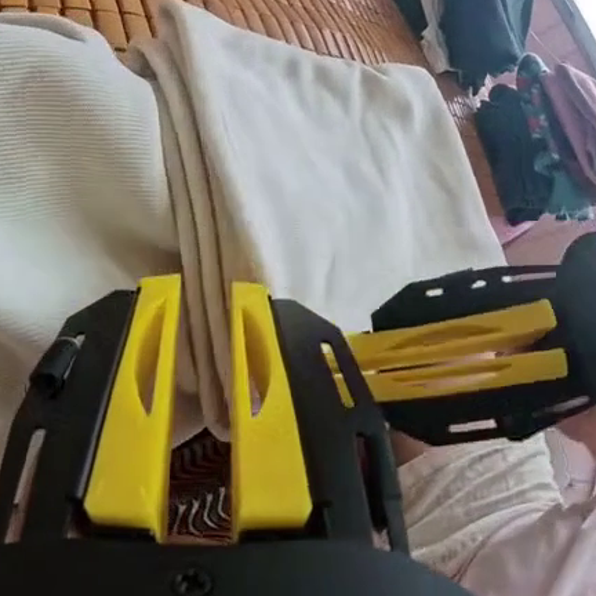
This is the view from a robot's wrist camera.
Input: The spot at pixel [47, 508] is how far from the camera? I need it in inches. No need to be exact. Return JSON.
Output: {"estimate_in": 2}
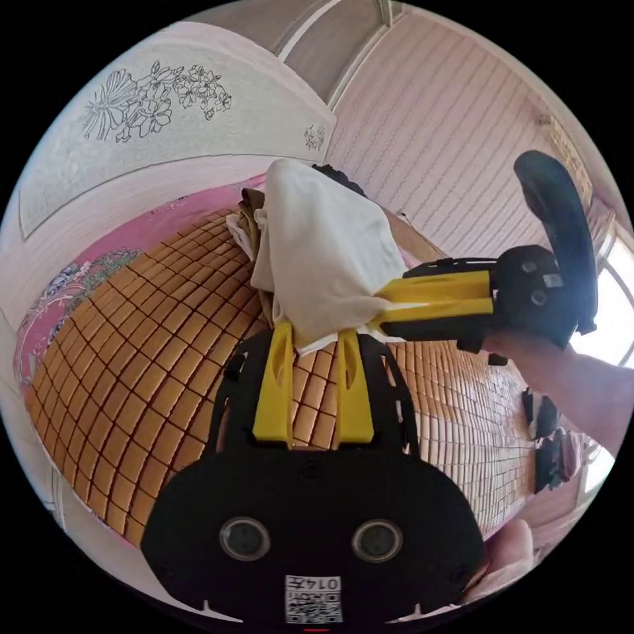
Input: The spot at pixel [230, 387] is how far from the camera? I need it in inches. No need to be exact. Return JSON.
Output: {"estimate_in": 3}
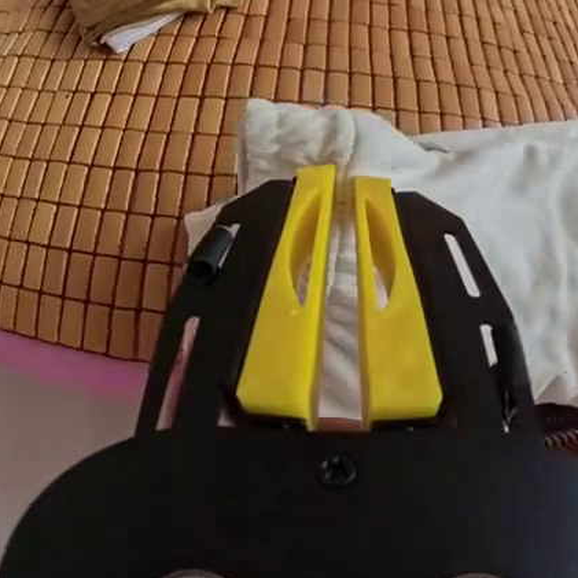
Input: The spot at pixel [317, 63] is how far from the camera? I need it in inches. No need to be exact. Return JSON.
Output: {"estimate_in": 14}
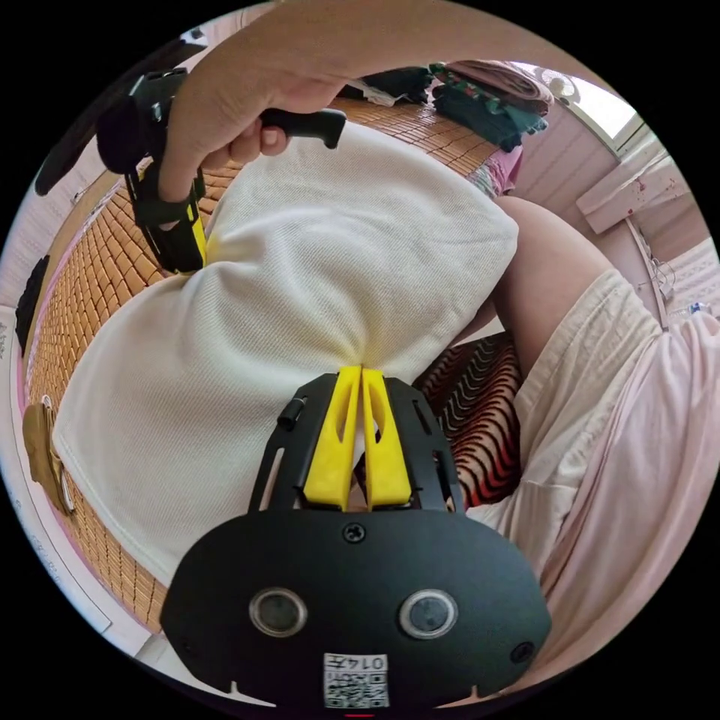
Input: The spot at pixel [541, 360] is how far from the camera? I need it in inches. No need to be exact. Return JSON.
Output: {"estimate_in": 7}
